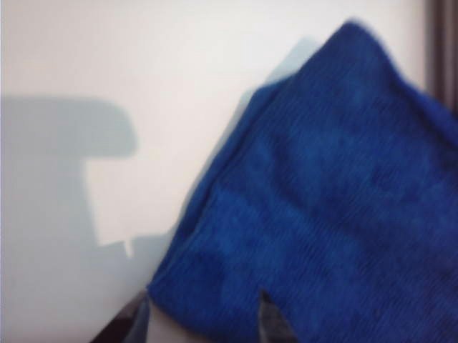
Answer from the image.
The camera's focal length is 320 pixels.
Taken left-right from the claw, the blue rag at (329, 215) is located 0.053 m to the right.
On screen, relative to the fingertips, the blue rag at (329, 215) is higher.
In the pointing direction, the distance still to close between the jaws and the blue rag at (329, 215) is 0.059 m.
